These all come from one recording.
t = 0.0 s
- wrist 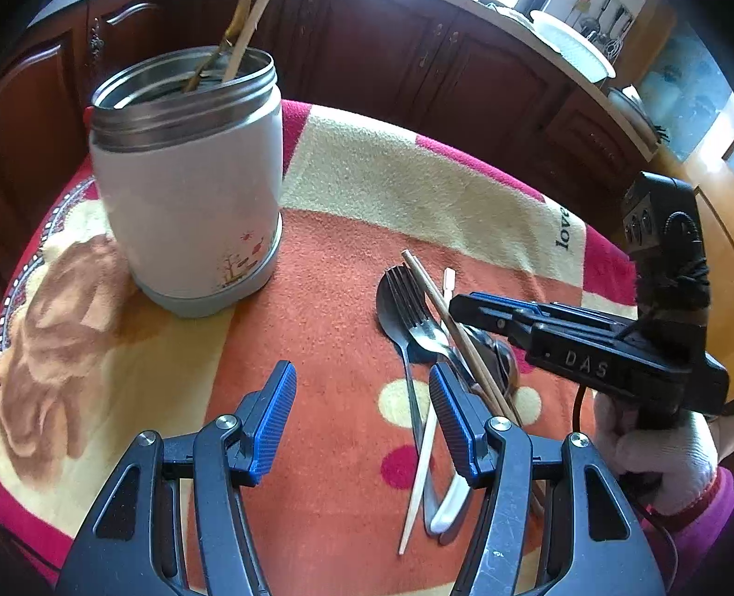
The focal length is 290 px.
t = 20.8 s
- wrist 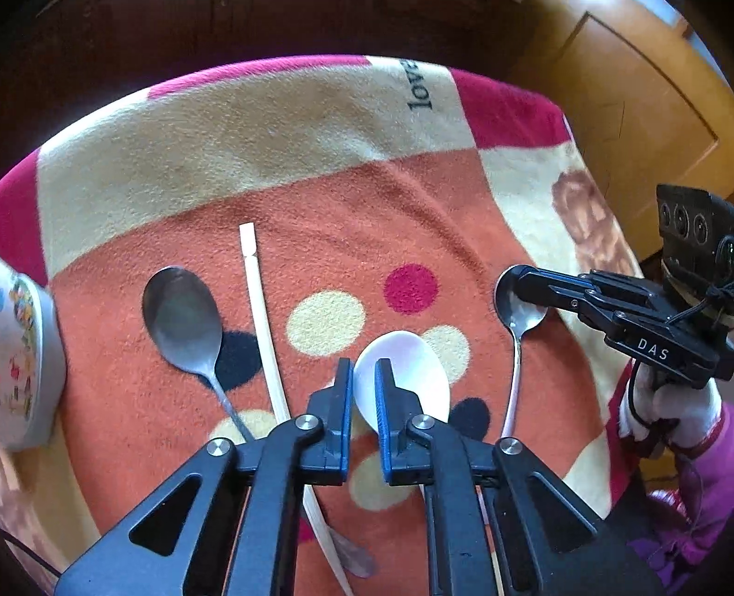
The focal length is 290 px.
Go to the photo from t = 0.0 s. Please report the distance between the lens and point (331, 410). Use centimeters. 15.2 cm
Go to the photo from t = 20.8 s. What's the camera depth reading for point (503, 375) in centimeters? 15.3 cm
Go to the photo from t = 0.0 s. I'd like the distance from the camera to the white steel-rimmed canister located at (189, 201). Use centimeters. 8.8 cm
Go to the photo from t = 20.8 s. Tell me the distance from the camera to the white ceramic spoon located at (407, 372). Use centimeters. 13.0 cm
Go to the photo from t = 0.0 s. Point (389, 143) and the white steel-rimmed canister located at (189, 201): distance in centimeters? 17.9 cm
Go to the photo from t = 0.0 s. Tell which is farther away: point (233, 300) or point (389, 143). point (389, 143)
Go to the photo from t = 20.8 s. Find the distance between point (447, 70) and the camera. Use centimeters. 19.5 cm
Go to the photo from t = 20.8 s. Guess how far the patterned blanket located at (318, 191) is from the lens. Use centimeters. 16.3 cm
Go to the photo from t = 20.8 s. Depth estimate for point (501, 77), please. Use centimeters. 73.9 cm
